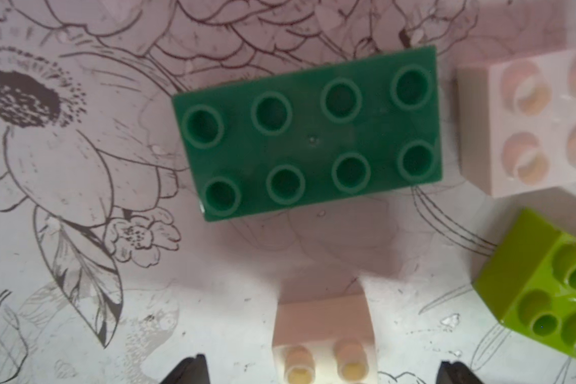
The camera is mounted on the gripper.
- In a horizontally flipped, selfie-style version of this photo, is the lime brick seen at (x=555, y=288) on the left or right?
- left
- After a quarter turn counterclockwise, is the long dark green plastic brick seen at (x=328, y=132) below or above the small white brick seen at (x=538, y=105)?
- below
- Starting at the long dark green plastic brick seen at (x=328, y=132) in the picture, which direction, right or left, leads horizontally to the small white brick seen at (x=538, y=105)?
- right
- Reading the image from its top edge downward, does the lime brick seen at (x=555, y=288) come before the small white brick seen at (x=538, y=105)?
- no
